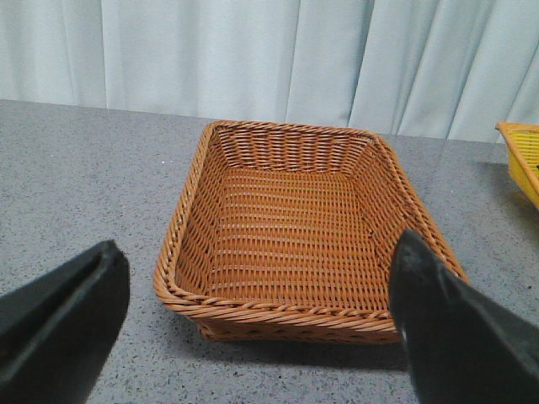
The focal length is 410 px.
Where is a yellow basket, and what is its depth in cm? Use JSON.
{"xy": [520, 136], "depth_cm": 60.8}
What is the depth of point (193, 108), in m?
0.736
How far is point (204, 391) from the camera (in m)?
0.296
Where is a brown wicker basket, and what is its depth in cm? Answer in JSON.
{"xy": [292, 214], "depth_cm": 48.0}
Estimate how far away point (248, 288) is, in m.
0.373
